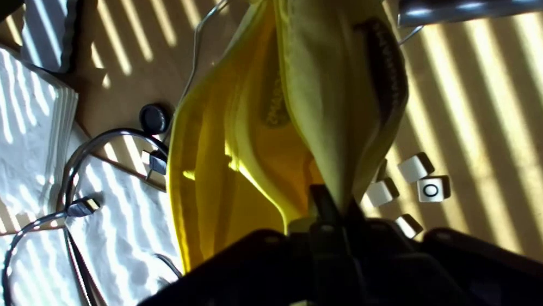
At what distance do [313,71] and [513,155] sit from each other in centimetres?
23.8

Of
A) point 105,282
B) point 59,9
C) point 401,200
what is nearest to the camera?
point 401,200

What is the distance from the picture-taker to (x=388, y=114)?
0.14m

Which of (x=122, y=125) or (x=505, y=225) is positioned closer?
(x=505, y=225)

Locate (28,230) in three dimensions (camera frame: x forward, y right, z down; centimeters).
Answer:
(46.4, -28.9, 9.2)

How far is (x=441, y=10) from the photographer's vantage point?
0.29 meters

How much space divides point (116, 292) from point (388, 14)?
15.41 inches

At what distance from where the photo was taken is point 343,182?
13.7cm

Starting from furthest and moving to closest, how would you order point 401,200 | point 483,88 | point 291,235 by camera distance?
point 401,200
point 483,88
point 291,235

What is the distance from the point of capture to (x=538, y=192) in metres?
0.30

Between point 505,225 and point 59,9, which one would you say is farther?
point 59,9

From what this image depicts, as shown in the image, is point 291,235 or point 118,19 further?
point 118,19

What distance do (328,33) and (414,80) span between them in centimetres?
20.4

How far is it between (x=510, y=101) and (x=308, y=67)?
23.0cm

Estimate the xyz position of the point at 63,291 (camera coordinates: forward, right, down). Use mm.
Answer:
(462, -246, 163)

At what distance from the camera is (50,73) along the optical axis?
422 mm

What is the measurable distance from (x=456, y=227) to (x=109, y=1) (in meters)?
0.38

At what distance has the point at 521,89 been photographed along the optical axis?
29.7cm

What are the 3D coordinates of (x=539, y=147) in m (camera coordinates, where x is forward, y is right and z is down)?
(0.299, 0.196, -0.004)

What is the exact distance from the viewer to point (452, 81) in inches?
12.19

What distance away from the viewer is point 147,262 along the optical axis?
1.391ft

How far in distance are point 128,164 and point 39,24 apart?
0.17 meters

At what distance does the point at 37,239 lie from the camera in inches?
18.35
